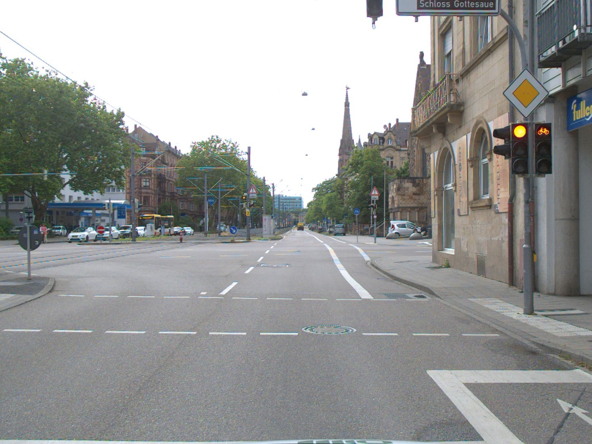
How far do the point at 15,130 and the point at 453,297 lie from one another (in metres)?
66.5

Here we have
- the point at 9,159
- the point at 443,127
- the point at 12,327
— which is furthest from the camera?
the point at 9,159

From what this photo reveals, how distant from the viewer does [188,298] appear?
464 inches

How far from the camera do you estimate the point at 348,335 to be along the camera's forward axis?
26.1 feet

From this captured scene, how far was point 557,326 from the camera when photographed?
8.62 m

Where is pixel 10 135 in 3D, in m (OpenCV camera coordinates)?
(-31.11, -8.94, 66.05)

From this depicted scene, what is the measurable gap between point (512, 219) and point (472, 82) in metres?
4.95

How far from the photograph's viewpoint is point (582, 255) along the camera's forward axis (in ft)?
39.8

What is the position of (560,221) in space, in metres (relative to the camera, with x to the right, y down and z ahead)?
(5.41, 0.00, 12.05)

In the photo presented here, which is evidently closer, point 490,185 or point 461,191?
point 490,185

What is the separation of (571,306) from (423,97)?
1201 centimetres

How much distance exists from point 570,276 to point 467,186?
569 cm

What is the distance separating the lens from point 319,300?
1183 centimetres

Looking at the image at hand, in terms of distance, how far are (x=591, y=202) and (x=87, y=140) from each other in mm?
66413

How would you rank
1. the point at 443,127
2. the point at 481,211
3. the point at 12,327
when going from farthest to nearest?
the point at 443,127 > the point at 481,211 > the point at 12,327

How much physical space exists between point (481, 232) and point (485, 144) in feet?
7.89

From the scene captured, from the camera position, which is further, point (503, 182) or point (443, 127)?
point (443, 127)

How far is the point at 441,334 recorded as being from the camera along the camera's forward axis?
8.10 meters

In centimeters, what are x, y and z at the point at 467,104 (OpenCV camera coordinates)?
(497, -325, 1715)

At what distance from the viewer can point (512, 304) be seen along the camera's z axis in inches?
436

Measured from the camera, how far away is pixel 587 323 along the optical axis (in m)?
8.71

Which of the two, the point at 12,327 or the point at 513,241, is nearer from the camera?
the point at 12,327

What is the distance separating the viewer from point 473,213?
658 inches
